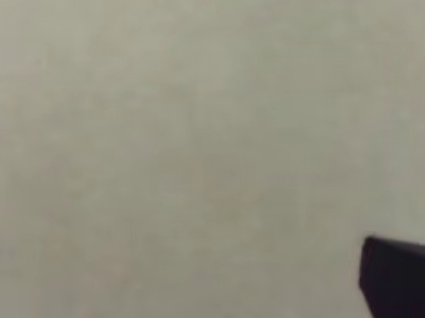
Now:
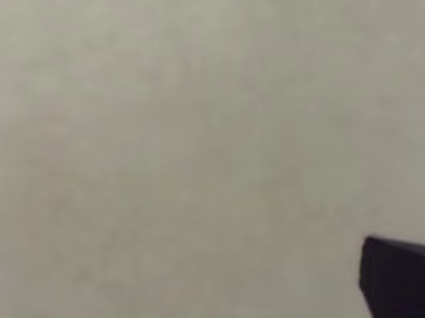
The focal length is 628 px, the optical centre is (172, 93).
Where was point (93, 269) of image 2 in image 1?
[97, 276]
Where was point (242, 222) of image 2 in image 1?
[239, 234]
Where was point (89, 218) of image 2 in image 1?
[95, 227]
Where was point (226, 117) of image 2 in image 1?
[225, 134]
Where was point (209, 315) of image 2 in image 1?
out of view
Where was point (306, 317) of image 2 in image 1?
out of view
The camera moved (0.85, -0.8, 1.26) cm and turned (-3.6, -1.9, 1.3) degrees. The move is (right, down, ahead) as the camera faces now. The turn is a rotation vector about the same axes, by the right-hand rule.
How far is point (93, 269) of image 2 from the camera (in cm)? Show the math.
Same point in image 1: (97, 276)
Lens distortion: too large to triangulate
Depth by eye: about 20.0 cm
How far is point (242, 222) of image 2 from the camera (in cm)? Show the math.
Same point in image 1: (239, 234)
Lens distortion: small
With the camera's turn undone = (239, 234) rotated by (3.6, 1.9, -1.3) degrees = (262, 192)
Parallax in y = 192 - 222 = -30 px
Pixels from centre = 192 - 93 = 99 px
Depth = (focal length * move down - pixels from centre * move ahead) / parallax = (628 * (-0.8) - 99 * 1.26) / (-30) = (-502.4 - 124.74) / (-30) = -627.14 / (-30) = 20.9 cm
